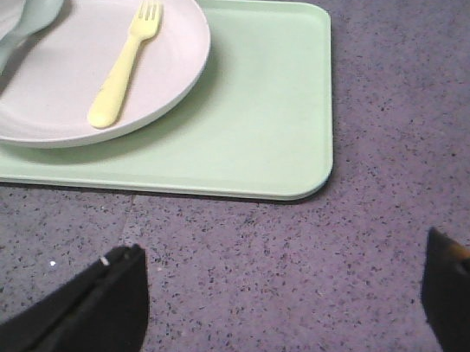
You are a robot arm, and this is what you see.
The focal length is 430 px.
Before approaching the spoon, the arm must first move 0.24 metres left and 0.06 metres up.
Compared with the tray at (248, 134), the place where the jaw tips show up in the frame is lower.
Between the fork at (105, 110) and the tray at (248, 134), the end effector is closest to the tray.
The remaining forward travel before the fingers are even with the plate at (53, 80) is 0.29 metres.
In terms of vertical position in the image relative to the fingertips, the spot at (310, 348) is further down.
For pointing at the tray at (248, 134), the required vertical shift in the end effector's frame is down.
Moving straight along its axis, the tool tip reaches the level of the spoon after 0.36 metres.
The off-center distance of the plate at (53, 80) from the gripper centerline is 0.21 metres left.
